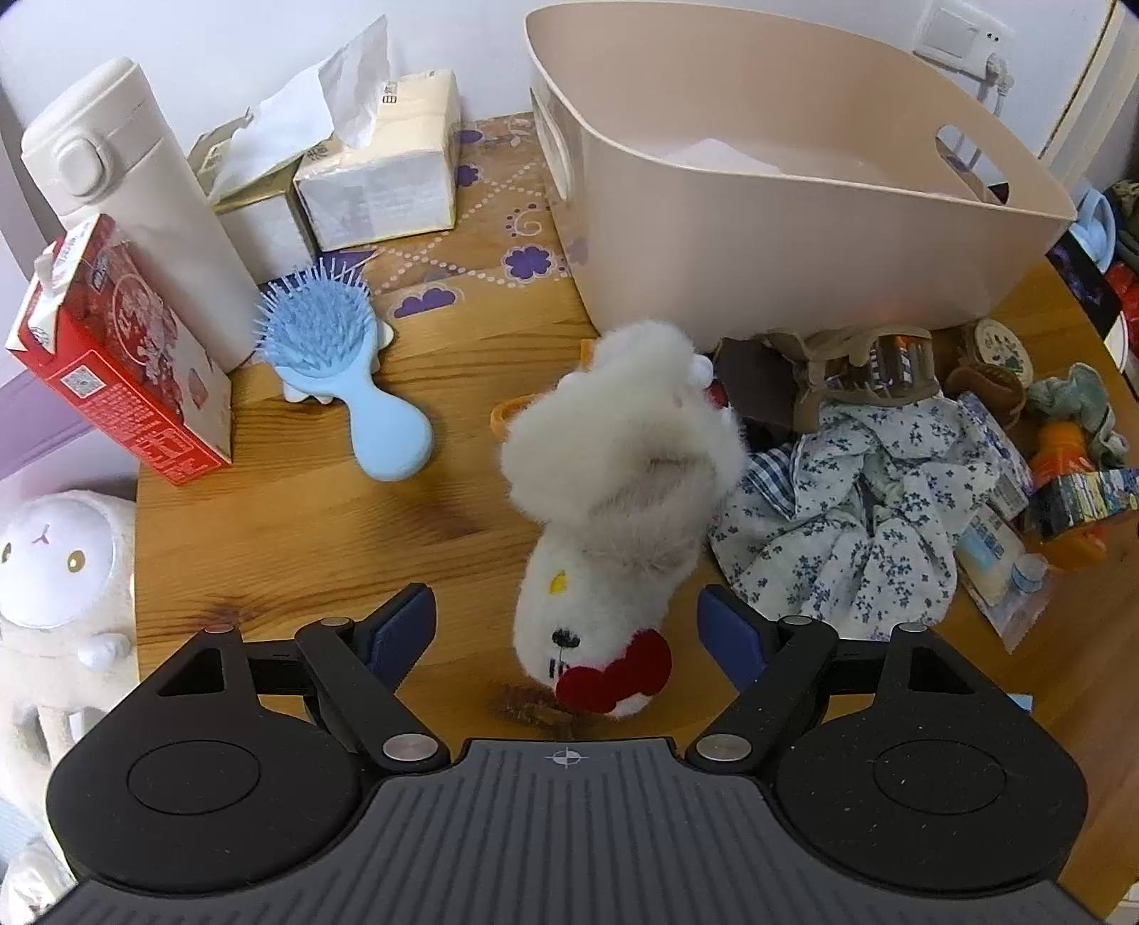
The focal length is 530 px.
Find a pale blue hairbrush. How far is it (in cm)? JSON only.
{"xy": [318, 322], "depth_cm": 22.4}
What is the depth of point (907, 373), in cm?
16.2
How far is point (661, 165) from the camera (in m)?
0.14
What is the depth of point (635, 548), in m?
0.14
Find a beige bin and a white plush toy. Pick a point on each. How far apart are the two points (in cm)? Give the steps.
Beige bin: pixel (868, 229), depth ≈ 15.6 cm
White plush toy: pixel (626, 464), depth ≈ 14.4 cm
Gap across the image ≈ 12.7 cm
Depth gap = 15.6 − 14.4 = 1.2 cm
Straight-line distance = √(gap across the image² + depth gap²) = √(12.7² + 1.2²) = 12.8 cm
